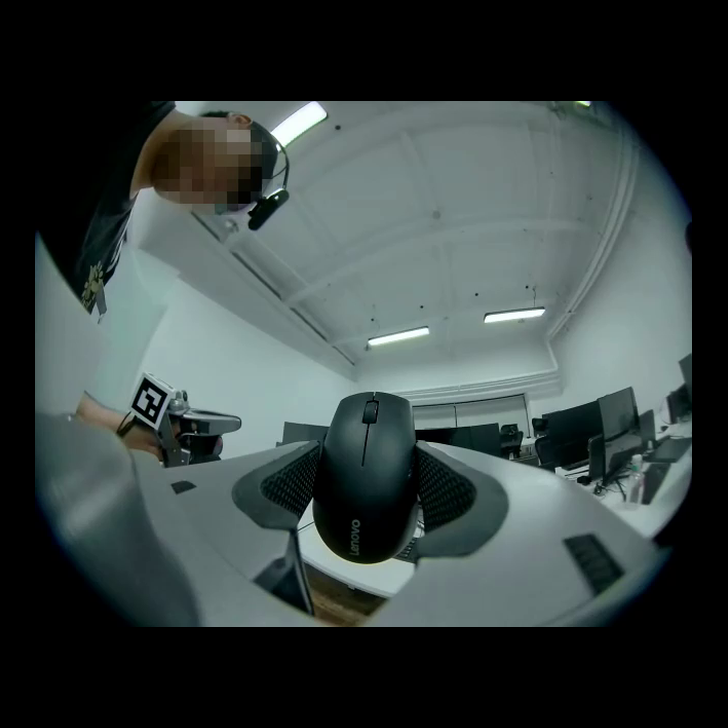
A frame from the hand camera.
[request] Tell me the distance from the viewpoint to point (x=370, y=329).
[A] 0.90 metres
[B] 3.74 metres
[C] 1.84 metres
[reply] B
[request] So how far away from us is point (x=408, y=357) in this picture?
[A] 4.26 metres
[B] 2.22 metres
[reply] A
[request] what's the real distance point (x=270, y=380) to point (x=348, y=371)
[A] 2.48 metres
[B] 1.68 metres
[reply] A
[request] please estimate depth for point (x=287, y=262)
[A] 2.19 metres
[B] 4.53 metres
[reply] A
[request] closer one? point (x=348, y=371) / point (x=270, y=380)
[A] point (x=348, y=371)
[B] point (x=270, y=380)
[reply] B
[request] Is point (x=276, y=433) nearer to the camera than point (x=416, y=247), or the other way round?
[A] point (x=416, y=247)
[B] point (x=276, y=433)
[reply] A
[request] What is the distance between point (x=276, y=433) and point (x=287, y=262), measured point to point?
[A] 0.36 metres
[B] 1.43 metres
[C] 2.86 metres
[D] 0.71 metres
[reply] C
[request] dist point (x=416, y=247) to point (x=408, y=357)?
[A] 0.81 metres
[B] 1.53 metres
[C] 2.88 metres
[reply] C
